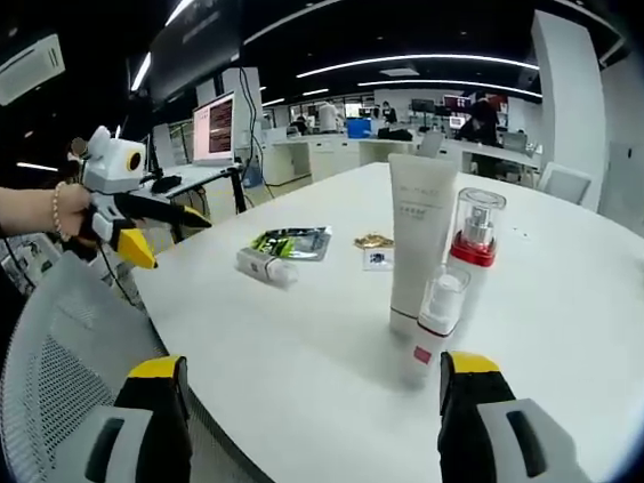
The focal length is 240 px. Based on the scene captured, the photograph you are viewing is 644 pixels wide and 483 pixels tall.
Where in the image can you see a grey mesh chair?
[54, 354]

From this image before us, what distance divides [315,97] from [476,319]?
6293mm

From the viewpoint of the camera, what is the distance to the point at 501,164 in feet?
7.984

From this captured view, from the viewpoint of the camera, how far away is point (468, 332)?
232mm

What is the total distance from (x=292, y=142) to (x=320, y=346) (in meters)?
3.377

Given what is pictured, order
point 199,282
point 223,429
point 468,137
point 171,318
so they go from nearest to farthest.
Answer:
point 223,429 → point 171,318 → point 199,282 → point 468,137

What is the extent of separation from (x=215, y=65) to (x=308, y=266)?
592 mm

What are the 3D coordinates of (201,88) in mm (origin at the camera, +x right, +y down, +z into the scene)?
(-2469, -3252, 3851)

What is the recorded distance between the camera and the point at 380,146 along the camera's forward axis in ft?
8.812

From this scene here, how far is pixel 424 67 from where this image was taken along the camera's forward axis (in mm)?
4233

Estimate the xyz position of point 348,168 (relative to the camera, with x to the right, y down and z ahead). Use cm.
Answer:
(32.1, -87.0, 277.4)

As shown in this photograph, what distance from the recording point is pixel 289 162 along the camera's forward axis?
3.869 meters

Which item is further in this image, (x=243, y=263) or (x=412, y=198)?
(x=243, y=263)

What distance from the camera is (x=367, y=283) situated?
34.2cm

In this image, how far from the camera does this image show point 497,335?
0.217 metres

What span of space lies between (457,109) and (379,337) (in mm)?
5350

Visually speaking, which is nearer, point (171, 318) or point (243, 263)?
point (171, 318)

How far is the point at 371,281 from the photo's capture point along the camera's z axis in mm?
345
